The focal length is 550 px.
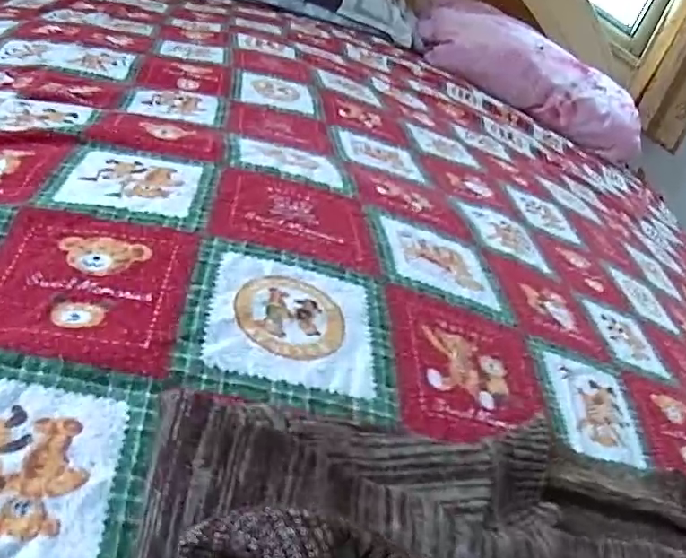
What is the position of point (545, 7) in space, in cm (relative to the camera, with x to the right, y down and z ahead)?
(57.3, -81.6, 137.7)

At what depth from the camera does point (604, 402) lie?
304 millimetres

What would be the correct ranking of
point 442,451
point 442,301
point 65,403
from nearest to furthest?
1. point 65,403
2. point 442,451
3. point 442,301

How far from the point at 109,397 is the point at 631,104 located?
4.683ft

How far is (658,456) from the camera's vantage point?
0.290m

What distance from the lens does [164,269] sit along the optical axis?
236mm

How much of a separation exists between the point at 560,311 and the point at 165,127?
0.306 m

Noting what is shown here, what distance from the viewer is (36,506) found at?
13.4cm

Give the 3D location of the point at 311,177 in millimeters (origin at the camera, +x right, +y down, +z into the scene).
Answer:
(-21, -71, 375)

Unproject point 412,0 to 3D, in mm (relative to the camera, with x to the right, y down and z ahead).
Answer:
(188, -757, 1331)

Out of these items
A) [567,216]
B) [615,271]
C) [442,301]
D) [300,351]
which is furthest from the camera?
[567,216]

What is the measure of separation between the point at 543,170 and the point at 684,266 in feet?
0.940

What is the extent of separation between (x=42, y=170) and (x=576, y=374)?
1.089ft

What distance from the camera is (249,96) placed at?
515mm

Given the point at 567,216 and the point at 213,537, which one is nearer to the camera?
the point at 213,537

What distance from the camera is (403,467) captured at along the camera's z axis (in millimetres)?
179

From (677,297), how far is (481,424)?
1.661 feet

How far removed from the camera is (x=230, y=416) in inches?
5.93

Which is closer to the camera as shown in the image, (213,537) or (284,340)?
(213,537)

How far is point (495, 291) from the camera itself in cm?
34.5

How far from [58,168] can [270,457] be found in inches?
8.91

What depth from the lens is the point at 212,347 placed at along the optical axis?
0.209 metres

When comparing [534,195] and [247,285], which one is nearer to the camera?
[247,285]
